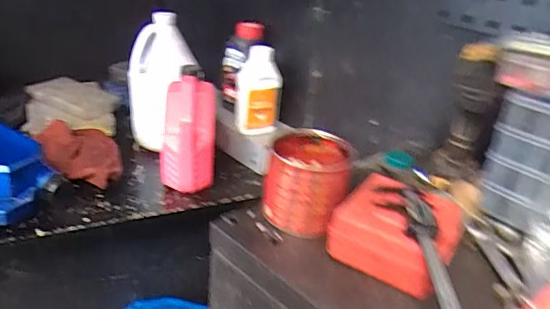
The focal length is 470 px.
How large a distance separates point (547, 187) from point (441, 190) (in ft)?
0.529

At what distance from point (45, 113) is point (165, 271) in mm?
487

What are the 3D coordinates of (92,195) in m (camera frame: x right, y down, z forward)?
(-0.343, 0.077, 0.875)

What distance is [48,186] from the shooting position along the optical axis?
2.554 feet

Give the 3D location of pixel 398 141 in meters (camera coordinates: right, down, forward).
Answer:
(0.244, -0.026, 0.917)

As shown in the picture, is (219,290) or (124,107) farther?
(124,107)

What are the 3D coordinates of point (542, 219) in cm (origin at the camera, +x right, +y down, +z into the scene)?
(30.9, 7.5, 53.8)

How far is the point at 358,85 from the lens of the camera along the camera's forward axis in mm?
1014

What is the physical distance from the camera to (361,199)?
1.709ft

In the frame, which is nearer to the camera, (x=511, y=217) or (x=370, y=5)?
(x=511, y=217)

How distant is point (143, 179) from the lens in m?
0.943

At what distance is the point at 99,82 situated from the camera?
1.217 metres

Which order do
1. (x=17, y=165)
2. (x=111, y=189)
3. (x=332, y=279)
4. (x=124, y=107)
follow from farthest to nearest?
(x=124, y=107) → (x=111, y=189) → (x=17, y=165) → (x=332, y=279)

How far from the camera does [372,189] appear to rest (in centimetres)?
55.2

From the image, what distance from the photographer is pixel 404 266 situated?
45.4 cm

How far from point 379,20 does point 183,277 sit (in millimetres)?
664

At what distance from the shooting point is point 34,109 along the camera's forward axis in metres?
1.127

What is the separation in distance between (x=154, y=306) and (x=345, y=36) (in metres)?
0.678

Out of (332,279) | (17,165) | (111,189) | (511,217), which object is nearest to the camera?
(332,279)

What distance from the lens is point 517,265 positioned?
20.72 inches

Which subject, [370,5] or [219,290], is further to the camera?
[370,5]

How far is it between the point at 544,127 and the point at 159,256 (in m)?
0.707

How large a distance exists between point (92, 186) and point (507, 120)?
2.339 feet
